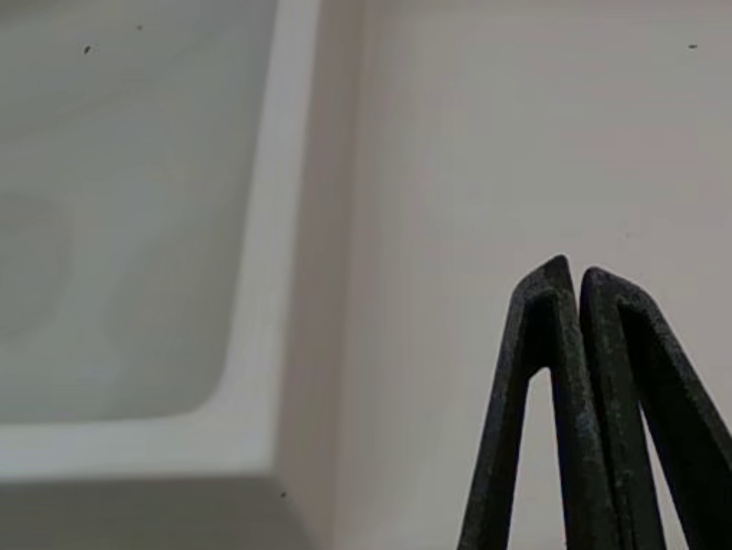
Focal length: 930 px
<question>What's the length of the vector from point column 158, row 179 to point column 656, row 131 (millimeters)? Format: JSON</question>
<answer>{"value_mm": 193}</answer>
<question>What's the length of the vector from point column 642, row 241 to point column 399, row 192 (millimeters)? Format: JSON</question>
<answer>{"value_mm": 86}</answer>
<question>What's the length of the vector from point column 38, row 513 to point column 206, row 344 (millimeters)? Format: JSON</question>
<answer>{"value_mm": 98}</answer>
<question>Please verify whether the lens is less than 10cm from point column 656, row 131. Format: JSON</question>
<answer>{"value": false}</answer>
